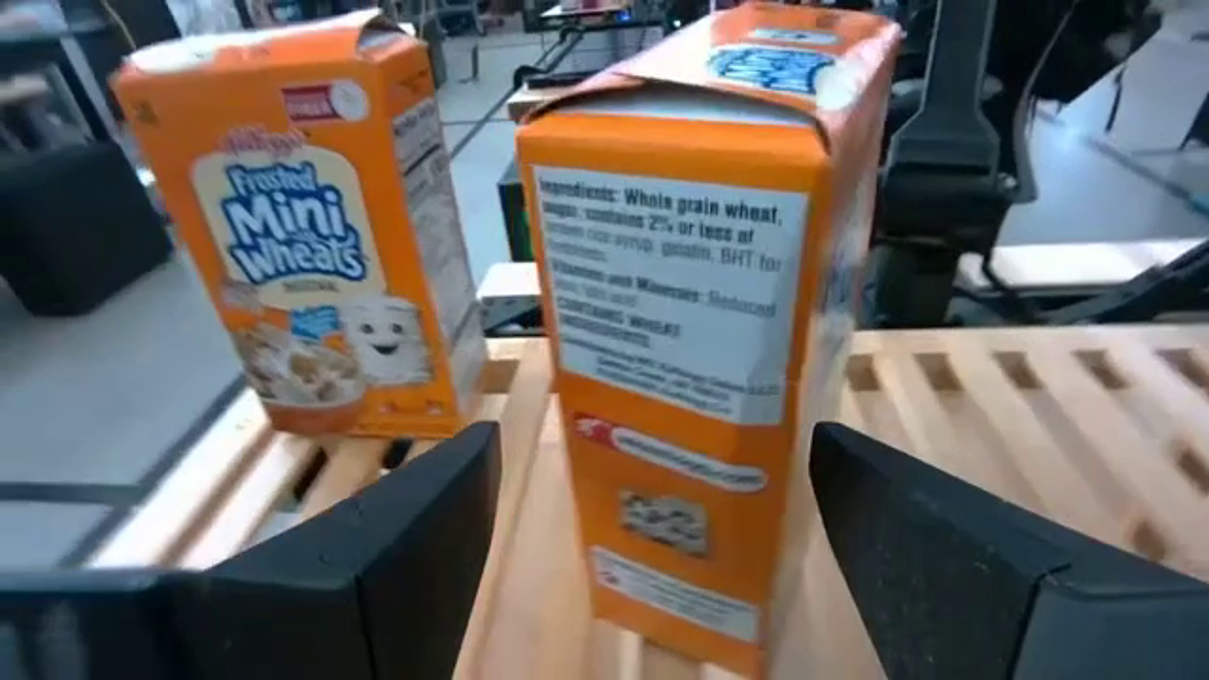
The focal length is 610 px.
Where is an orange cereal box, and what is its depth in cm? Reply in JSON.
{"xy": [284, 114], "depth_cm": 15.5}
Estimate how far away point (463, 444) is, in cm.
9.2
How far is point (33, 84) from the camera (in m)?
2.812
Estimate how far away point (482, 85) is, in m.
4.844
